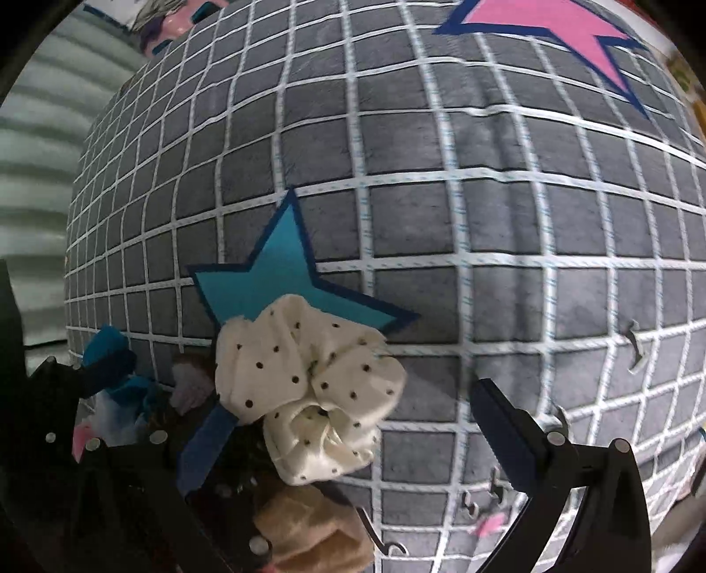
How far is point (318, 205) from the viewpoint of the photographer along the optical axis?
0.409 feet

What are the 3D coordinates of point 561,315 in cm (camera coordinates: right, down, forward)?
(9.7, 0.7, 10.1)

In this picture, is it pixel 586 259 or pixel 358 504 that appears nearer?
pixel 586 259

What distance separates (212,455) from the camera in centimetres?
7.3

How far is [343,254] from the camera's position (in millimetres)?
124

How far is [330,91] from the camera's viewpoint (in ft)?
0.39

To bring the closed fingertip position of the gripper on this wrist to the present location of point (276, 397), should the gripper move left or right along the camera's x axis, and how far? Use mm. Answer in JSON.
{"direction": "left", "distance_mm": 30}

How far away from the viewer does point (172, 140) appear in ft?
0.48

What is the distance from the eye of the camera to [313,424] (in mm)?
95

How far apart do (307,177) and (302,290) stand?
57mm

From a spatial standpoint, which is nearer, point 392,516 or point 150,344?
point 392,516

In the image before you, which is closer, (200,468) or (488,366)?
(200,468)

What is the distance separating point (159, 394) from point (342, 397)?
0.537 ft

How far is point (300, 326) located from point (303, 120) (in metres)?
0.11

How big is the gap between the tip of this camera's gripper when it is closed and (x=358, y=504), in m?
0.09

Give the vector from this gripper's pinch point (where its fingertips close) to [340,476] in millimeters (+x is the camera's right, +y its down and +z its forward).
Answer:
(-10, 65, 4)

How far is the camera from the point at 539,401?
105mm

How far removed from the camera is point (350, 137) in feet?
0.39

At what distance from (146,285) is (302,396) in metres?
0.16

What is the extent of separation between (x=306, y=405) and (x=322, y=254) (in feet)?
0.23

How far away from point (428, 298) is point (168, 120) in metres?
0.24

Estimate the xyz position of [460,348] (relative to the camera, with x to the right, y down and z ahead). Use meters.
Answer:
(0.047, 0.022, 0.114)

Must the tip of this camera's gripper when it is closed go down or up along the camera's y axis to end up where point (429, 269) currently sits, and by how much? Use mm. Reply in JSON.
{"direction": "up", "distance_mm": 50}

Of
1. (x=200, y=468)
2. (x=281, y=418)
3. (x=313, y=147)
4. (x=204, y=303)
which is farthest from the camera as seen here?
(x=204, y=303)

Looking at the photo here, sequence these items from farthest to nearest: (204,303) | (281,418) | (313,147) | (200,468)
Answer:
(204,303) → (313,147) → (281,418) → (200,468)

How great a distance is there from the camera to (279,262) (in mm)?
132

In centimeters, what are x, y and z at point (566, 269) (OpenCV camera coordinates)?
(9.9, -1.5, 9.8)
